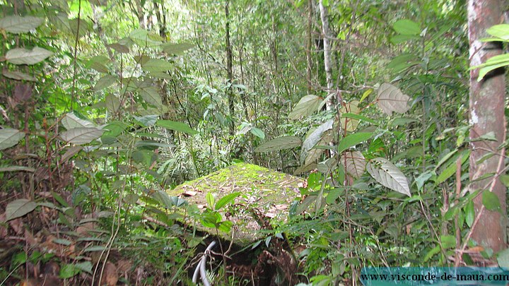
Of the large flat rock and the broad green leaf at pixel (x=279, y=144), the shallower in depth is the broad green leaf.
